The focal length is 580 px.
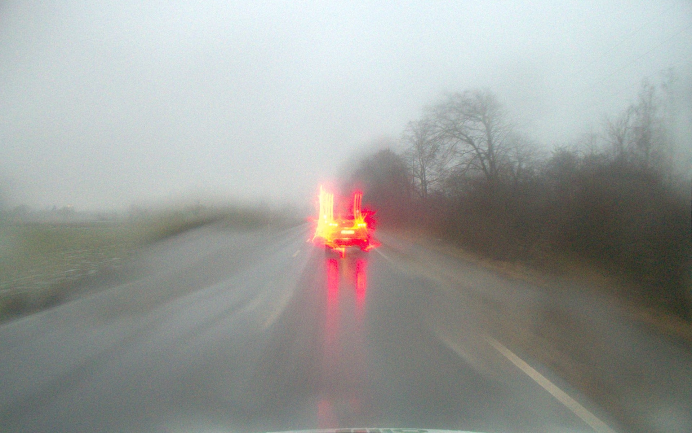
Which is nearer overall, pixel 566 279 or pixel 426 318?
pixel 426 318

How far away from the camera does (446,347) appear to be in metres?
6.83

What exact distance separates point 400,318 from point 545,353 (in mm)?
2400

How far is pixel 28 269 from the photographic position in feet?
95.9

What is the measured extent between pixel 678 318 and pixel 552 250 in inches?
312

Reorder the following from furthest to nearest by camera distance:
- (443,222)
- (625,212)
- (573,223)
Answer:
(443,222), (573,223), (625,212)

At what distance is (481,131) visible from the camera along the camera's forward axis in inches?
1555

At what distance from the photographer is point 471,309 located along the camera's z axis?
1023 cm

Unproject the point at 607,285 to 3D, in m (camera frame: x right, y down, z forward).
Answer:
(6.14, 1.66, 13.96)

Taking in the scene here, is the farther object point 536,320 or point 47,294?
point 47,294

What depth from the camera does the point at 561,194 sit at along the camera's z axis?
57.5 feet

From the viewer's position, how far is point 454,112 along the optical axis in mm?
39509

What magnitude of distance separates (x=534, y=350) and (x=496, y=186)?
15.9 meters

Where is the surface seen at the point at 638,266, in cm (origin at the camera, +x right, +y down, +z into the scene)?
(648, 115, 1314)

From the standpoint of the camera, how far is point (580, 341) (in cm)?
794

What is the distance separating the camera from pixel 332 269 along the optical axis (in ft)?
72.6

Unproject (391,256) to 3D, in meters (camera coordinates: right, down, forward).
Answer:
(1.45, 1.53, 21.39)

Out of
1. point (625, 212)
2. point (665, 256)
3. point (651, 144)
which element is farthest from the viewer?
point (651, 144)

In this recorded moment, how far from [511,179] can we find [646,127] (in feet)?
119

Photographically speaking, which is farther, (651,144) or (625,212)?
(651,144)

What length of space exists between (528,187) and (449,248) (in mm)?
9632

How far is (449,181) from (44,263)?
25.2m

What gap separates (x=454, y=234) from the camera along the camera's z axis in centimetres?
3296
